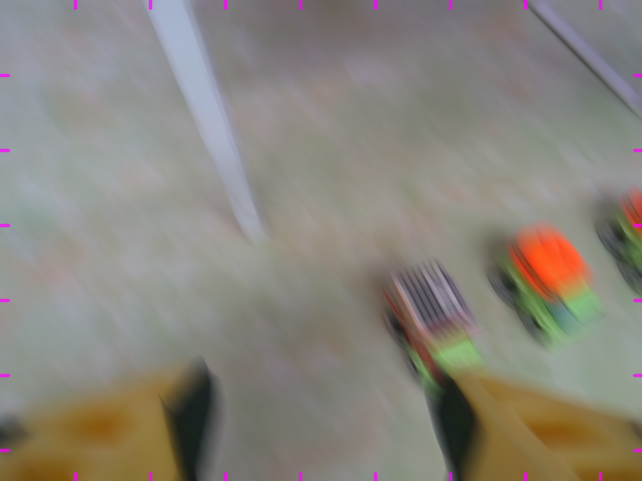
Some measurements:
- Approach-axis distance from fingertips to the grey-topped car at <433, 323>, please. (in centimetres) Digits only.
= 6.5
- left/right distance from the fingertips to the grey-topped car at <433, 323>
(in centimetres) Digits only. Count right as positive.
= 4.7
